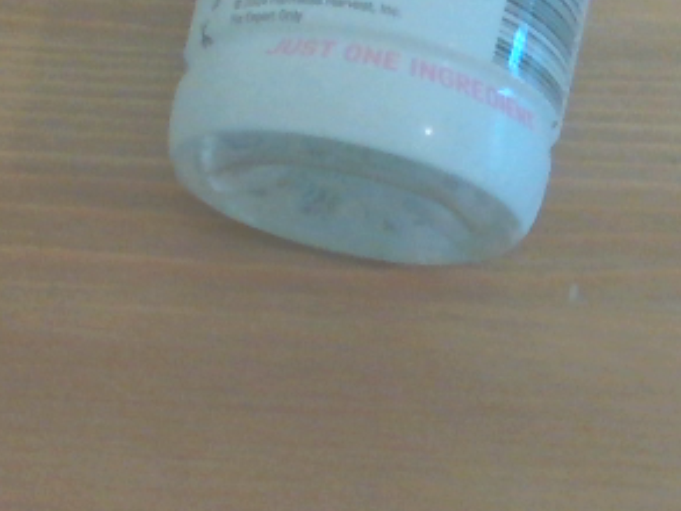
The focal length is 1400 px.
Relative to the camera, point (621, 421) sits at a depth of 251 millimeters.
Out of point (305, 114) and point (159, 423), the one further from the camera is point (159, 423).
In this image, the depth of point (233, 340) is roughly 250 millimeters.
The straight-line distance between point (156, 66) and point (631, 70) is 87 millimeters.
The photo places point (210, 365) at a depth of 249 millimeters.
